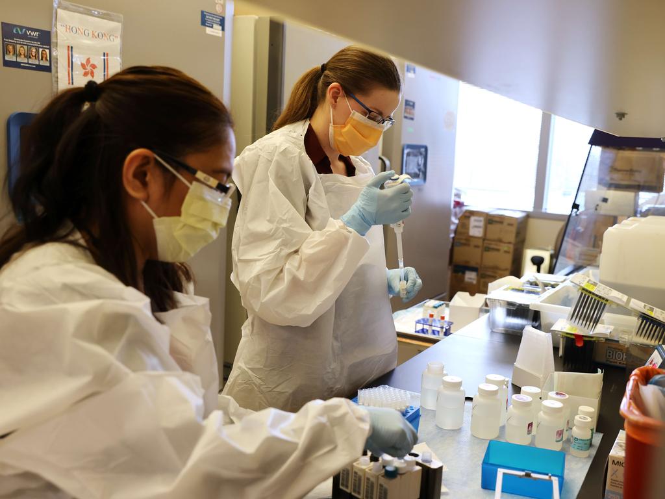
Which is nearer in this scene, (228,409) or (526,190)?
(228,409)

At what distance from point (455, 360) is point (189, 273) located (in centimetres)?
93

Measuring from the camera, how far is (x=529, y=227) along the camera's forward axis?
5.36 meters

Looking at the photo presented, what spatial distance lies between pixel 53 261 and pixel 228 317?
7.26ft

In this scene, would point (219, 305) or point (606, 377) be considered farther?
point (219, 305)

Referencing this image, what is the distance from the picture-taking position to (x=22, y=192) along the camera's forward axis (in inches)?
38.0

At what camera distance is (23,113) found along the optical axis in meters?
1.68

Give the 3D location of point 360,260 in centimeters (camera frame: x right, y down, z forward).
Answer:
(7, 3, 156)

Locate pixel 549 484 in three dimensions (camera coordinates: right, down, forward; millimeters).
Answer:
(378, 410, 1056)

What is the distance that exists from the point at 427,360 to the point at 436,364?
1.18ft

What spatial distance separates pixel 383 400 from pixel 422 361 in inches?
21.5

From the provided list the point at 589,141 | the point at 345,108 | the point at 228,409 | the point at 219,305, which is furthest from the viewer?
the point at 589,141

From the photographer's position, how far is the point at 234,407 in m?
1.19

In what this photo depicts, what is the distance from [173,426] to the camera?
0.77 meters

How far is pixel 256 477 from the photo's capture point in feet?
2.73

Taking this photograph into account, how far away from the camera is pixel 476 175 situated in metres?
5.79

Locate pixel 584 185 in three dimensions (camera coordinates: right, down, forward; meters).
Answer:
(1.29, -0.33, 3.10)

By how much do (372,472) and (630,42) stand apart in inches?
27.2

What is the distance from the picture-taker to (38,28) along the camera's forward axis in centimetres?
169

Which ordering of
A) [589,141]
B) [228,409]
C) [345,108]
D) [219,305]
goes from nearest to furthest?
[228,409]
[345,108]
[219,305]
[589,141]

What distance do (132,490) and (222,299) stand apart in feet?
6.11

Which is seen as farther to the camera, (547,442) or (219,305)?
(219,305)

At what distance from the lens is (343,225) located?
150 cm
